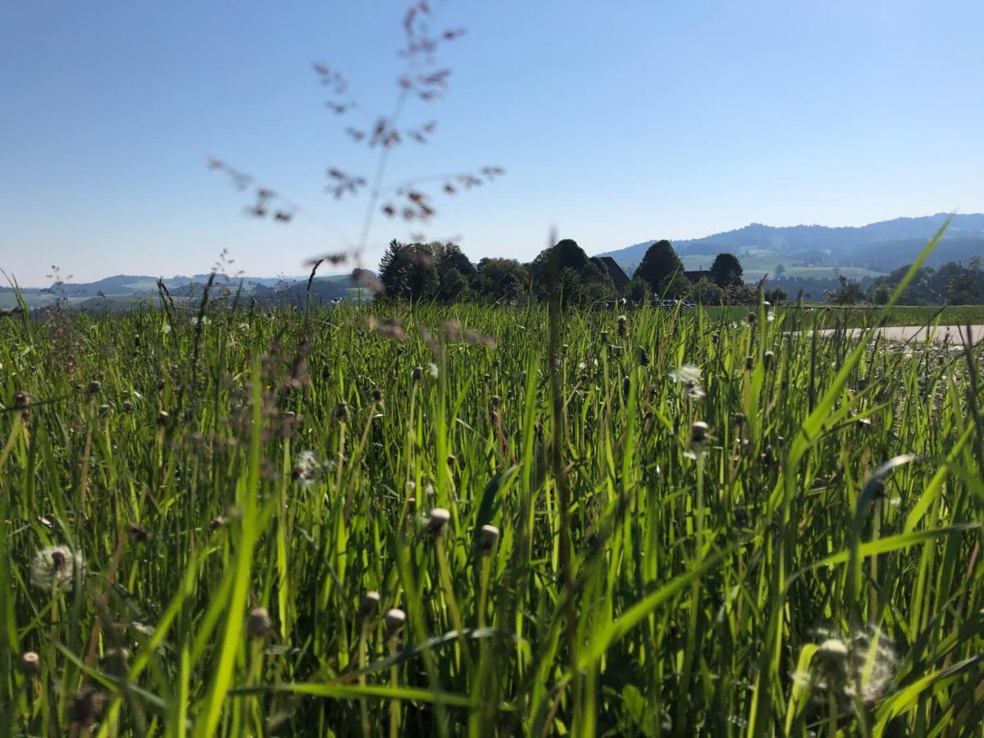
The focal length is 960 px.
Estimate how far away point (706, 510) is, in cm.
58.3
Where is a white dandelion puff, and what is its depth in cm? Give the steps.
Location: (851, 668)
Opposite edges: (797, 681), (897, 656)
Size in pixels = sqrt((897 - 797)^2 + (681 - 656)^2) = 103 px
Real size: about 5.0 cm
Distance = focal length * real size / size in pixels = 960 * 5.0 / 103 = 46.6 cm
